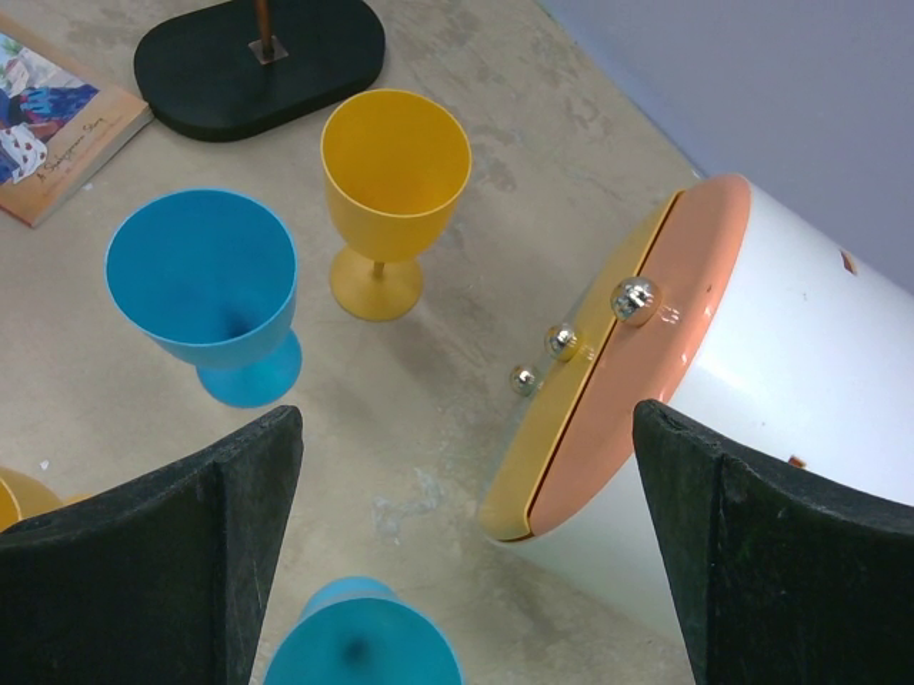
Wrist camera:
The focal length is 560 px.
Prompt: In a horizontally flipped copy of this photo, which side would the yellow cup @ (394, 150) be on compared with the book, left or right?
Response: Left

Prompt: Would choosing the book be an error if the request was for whichever of the book and the yellow cup @ (394, 150) is further left in the image?
Response: No

